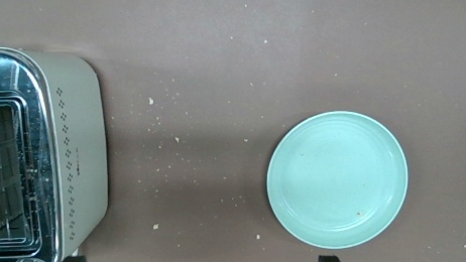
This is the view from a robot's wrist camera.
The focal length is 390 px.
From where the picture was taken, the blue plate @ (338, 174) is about 56.3 cm away.
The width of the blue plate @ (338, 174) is 19.8 cm.
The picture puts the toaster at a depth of 37.1 cm.
